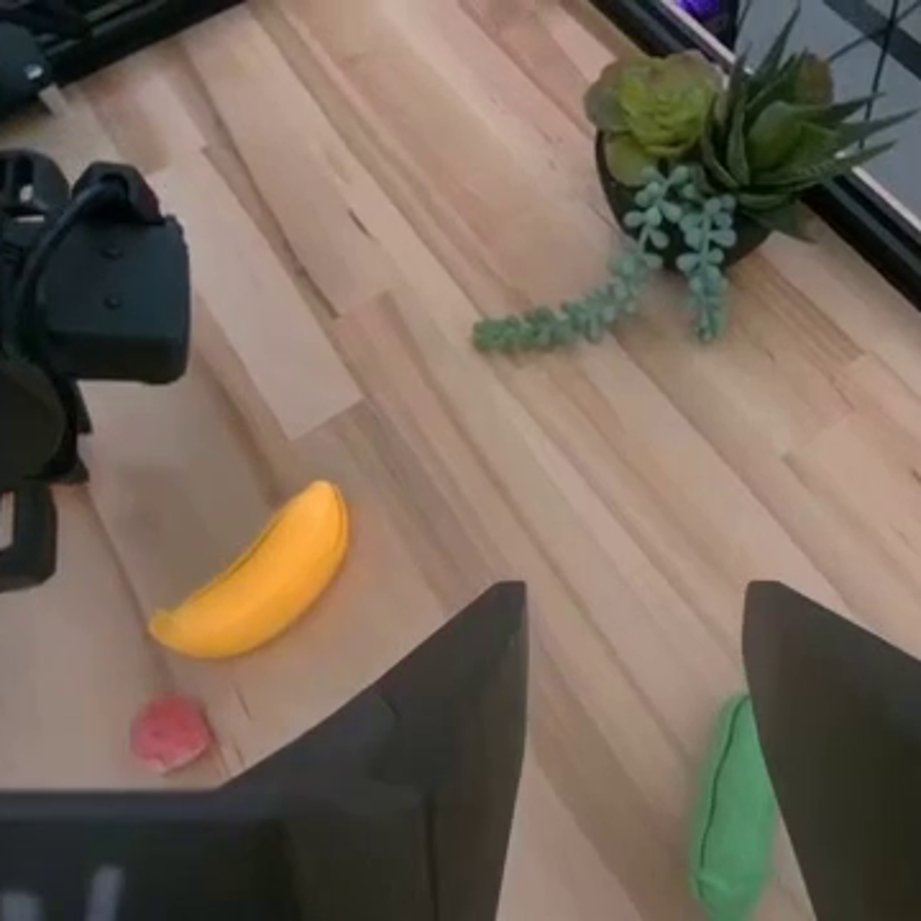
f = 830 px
<question>After rotating the image 180 degrees, is the banana seen at <244, 610> on the right or left of the leafy plant seen at <653, 93>?</question>
<answer>Right</answer>
<question>Scanning the image from left to right, is the banana seen at <244, 610> passed before the leafy plant seen at <653, 93>?</question>
<answer>Yes</answer>
<question>Which of the leafy plant seen at <653, 93> or the banana seen at <244, 610> has the larger y coordinate if y increases upward in the image?</question>
<answer>The leafy plant</answer>
